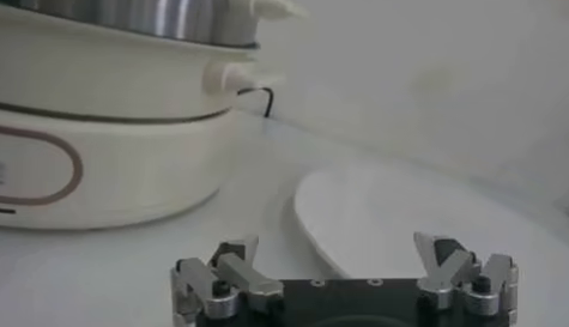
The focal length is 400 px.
Comparing the surface at (284, 237) with the surface at (462, 197), the object at greater depth is the surface at (462, 197).
The distance between the camera and the surface at (153, 203) comes out to 12 in.
In this image, the depth of the surface at (101, 24) is roughly 9 in.
From the lens, the surface at (381, 183) is about 19 in away.
The surface at (526, 193) appears at a camera distance of 25 in.
